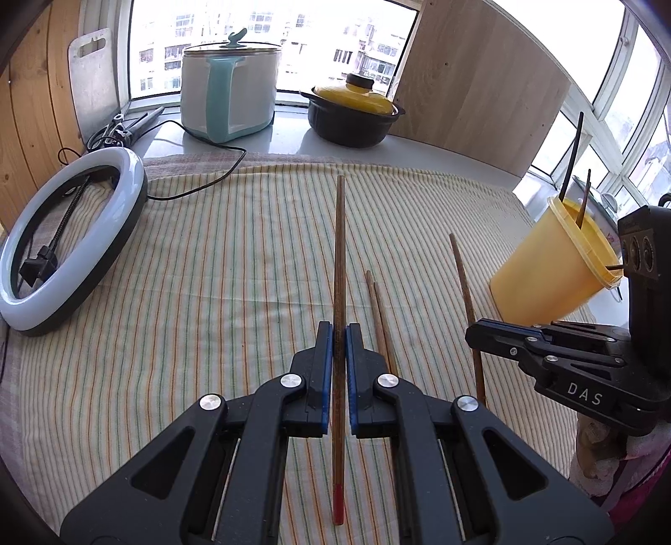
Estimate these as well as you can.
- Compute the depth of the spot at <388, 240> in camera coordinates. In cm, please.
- ~28.2 cm.
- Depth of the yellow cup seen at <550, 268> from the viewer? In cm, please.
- ~18.6 cm.
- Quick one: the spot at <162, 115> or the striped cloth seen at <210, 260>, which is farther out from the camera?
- The spot at <162, 115>.
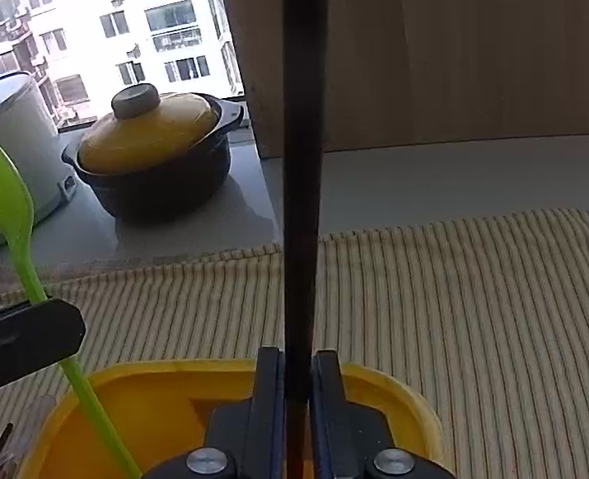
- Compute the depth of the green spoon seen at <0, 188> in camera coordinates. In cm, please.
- ~13.7 cm.
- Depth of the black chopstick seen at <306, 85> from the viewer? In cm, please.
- ~6.5 cm.
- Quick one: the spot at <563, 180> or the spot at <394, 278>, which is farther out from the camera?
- The spot at <563, 180>.
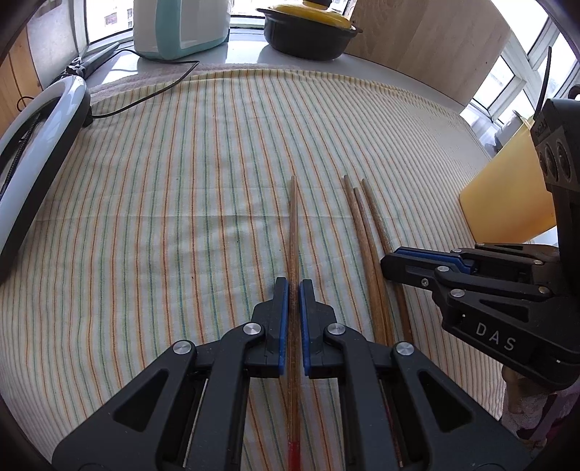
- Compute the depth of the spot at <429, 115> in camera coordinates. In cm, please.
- ~30.6 cm.
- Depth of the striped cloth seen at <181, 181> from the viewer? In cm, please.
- ~13.8 cm.
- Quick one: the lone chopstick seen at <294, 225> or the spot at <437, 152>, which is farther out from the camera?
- The spot at <437, 152>.
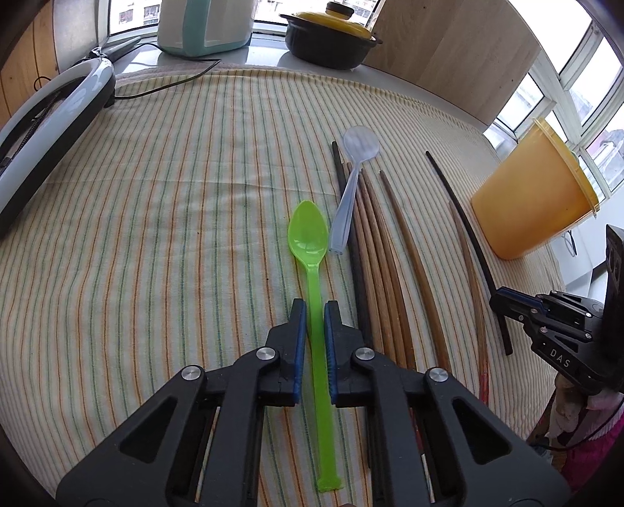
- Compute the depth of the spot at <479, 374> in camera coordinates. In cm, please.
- ~13.6 cm.
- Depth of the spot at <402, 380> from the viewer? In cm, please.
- ~6.8 cm.
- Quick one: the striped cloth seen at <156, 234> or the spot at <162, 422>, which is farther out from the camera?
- The striped cloth seen at <156, 234>.
